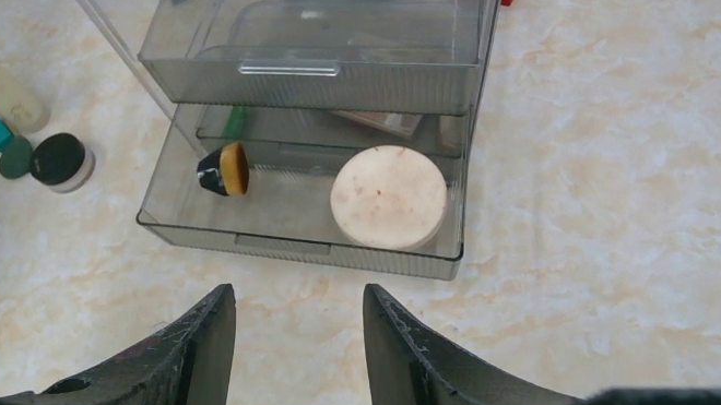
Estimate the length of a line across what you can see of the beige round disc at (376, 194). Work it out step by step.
Actual size ≈ 8.6 cm
Endpoints: (333, 186), (445, 208)
Apparent size = √((445 - 333)² + (208 - 186)²) = 114 px
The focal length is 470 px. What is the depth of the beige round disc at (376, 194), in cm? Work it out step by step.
Distance = focal length × actual size / apparent size = 470 × 8.6 / 114 = 35.5 cm
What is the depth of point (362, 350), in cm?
38.7
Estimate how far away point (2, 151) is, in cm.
56.1
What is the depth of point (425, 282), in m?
0.40
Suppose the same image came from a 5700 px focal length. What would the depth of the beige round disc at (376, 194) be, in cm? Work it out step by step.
Distance = focal length × actual size / apparent size = 5700 × 8.6 / 114 = 430.0 cm
